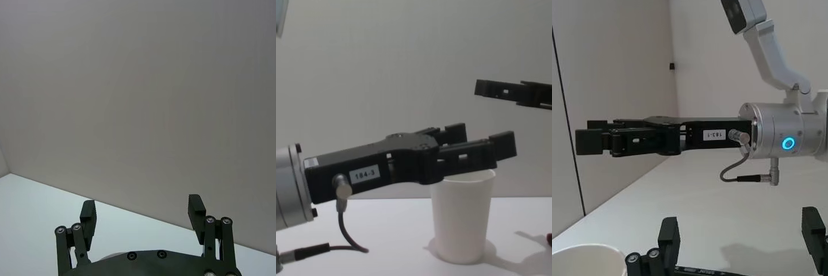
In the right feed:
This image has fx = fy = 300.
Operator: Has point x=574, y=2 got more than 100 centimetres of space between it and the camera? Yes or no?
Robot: no
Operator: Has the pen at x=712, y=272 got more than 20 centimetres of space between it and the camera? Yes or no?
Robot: yes
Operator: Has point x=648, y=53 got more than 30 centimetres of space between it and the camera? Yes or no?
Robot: yes
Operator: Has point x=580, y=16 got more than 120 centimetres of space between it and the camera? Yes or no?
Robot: no
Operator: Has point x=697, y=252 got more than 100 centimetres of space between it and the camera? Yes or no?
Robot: no
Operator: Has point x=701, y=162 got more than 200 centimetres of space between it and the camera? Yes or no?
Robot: no
